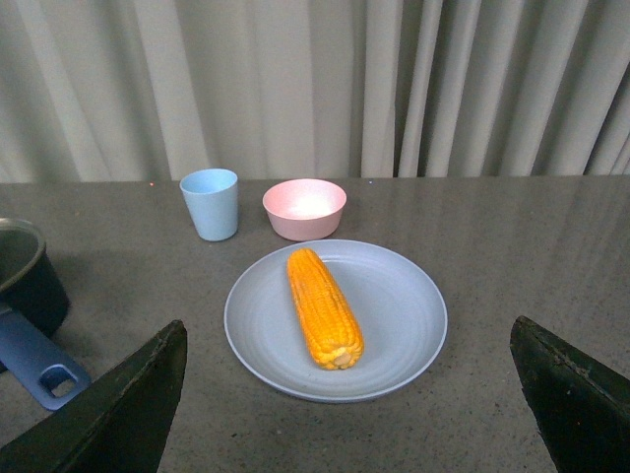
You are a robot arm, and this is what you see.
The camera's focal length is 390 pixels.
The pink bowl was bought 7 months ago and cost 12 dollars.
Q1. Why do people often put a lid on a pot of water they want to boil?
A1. A lid traps heat so the water boils faster.

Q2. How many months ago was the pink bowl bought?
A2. The pink bowl was bought 7 months ago.

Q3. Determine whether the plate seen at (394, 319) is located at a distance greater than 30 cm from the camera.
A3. yes

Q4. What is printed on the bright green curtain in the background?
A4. The curtain is white and plain.

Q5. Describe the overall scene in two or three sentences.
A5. A plate holding an ear of corn sits on a dark grey tabletop, with a blue cup and a pink bowl behind it. A dark pan with a blue handle is partly visible at the left edge, and pale curtains hang in the background. Two black gripper fingers reach in from the lower corners.

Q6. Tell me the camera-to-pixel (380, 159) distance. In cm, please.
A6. 70.9 cm

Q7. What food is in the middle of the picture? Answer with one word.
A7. Corn

